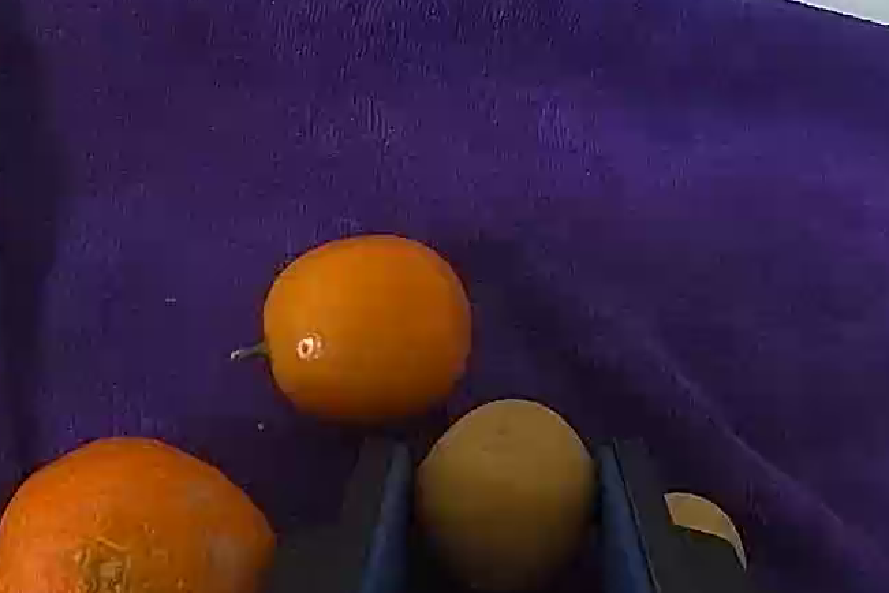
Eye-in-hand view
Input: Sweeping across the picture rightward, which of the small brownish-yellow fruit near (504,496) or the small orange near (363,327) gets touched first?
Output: the small orange
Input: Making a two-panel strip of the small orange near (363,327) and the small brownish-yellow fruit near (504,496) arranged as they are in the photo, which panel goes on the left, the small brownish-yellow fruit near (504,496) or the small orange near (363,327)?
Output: the small orange
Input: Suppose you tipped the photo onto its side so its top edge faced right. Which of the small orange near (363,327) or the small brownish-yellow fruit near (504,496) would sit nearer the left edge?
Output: the small brownish-yellow fruit
